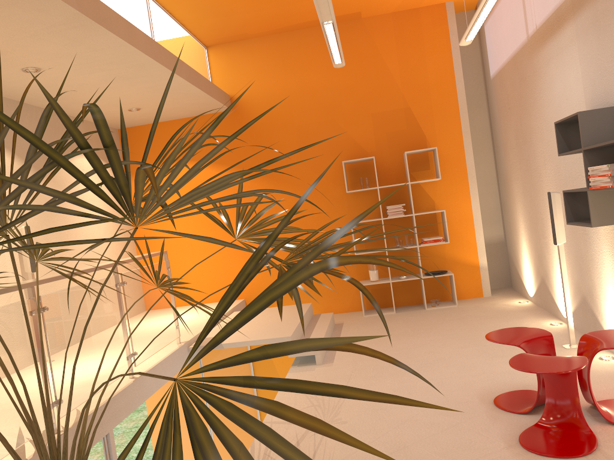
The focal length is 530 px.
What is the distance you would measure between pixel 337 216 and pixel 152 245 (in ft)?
8.69

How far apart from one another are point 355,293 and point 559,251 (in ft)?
10.4

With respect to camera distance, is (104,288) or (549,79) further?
(549,79)

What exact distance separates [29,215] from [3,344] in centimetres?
56

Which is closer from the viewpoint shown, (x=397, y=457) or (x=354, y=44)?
(x=397, y=457)

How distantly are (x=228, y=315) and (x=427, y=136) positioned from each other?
344 centimetres

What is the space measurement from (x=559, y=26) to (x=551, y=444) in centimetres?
329

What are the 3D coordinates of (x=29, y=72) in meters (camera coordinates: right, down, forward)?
(-2.38, -1.35, 4.54)

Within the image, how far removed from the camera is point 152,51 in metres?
4.69

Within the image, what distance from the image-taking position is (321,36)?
278 inches

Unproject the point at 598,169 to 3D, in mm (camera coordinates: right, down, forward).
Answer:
(1848, -383, 3375)

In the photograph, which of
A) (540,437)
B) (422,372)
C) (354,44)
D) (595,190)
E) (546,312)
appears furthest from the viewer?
(354,44)

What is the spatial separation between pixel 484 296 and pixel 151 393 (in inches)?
177

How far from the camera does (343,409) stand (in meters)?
3.78

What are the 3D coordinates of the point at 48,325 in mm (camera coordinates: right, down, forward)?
(-1524, 563, 3133)

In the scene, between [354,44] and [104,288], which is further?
[354,44]

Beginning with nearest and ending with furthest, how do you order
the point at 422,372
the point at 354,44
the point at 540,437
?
the point at 540,437 < the point at 422,372 < the point at 354,44

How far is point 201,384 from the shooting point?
111 centimetres

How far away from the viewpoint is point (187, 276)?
7.47 metres

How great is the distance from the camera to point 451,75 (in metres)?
6.88

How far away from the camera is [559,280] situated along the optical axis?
5213mm

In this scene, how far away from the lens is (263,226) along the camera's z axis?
9.44 ft

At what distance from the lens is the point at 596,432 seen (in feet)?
9.63
